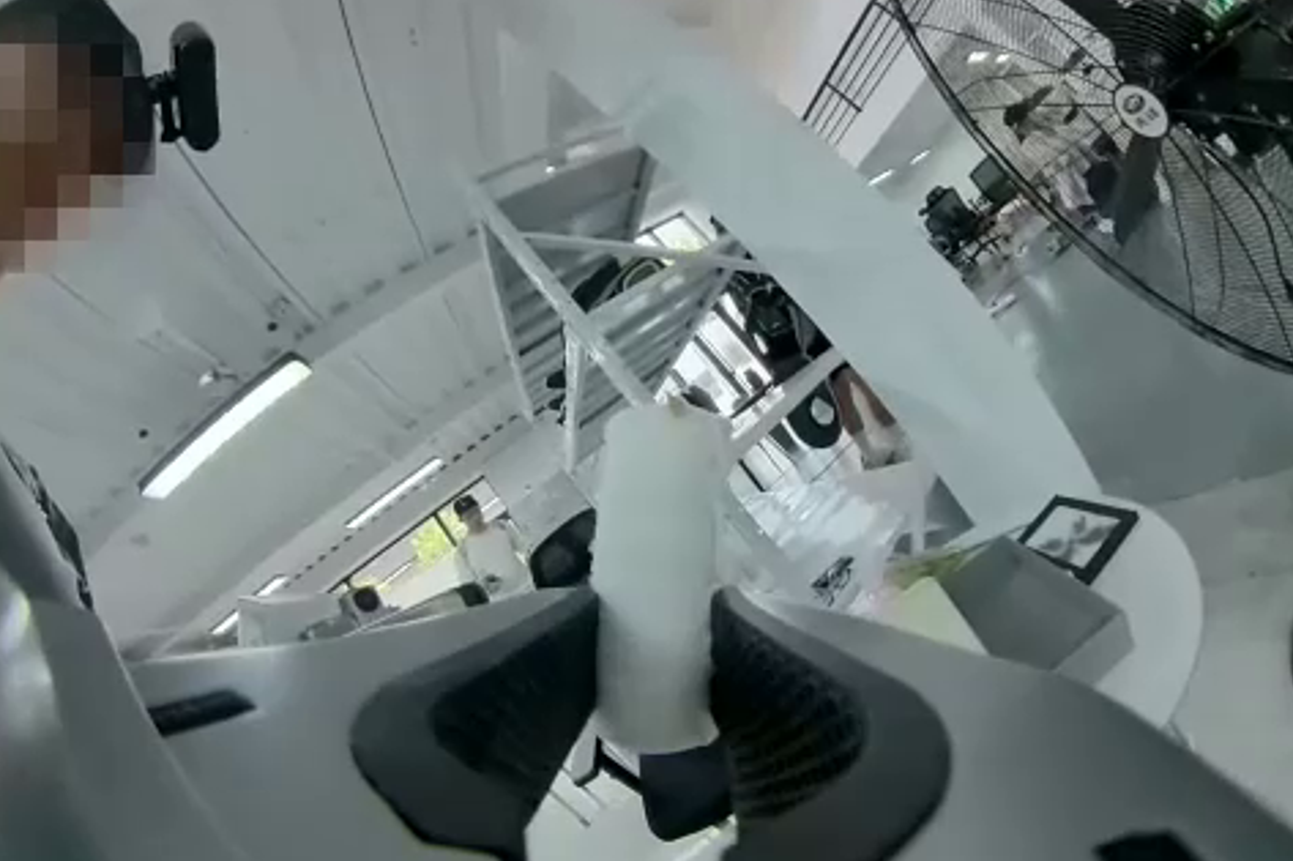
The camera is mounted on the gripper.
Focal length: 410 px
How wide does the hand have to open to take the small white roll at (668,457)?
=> 0.031m.
